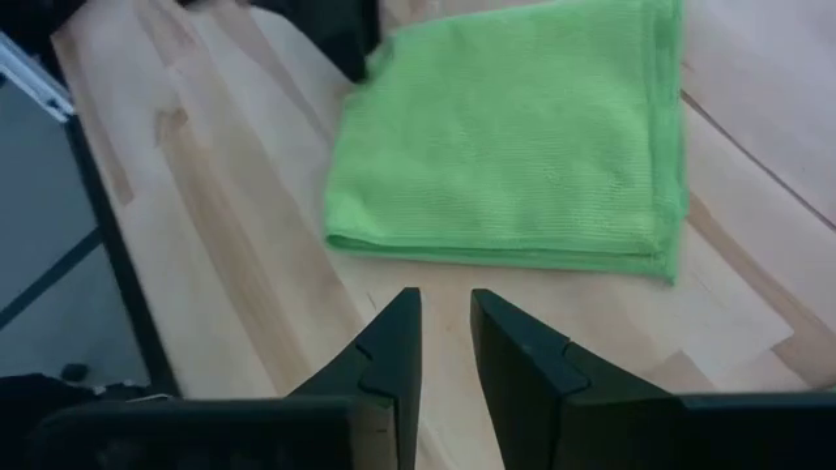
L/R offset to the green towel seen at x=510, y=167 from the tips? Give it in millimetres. I'd say 47 millimetres right.
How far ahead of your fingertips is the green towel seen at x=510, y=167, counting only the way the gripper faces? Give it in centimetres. Around 15.9 centimetres forward.
